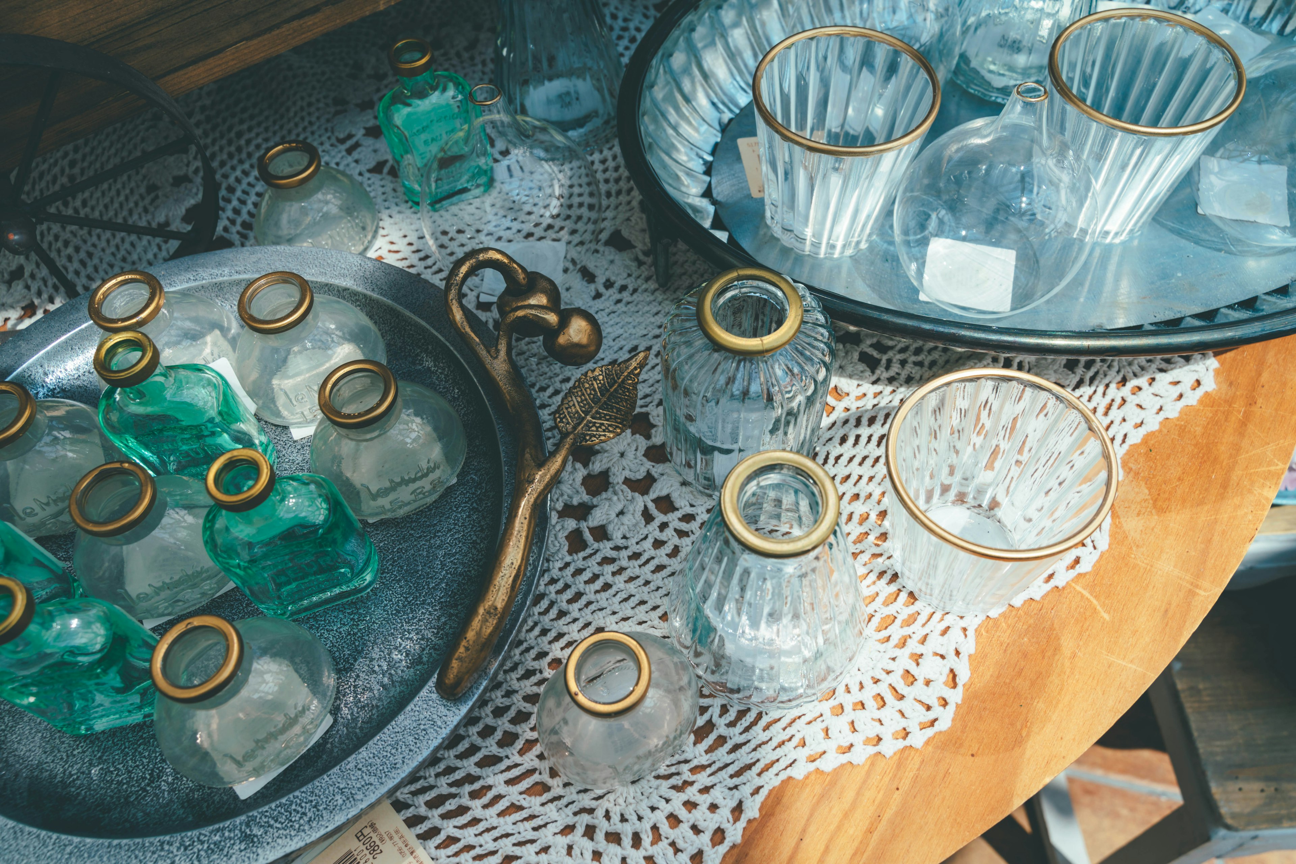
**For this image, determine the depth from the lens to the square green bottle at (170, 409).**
44.3 centimeters.

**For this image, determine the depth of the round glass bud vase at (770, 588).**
40.0 centimeters.

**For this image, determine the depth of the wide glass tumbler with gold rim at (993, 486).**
47.6 centimeters.

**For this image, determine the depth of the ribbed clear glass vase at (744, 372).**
43.6 centimeters.

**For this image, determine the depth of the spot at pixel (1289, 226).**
51.2 centimeters.

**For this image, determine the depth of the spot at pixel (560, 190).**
56.3 centimeters.

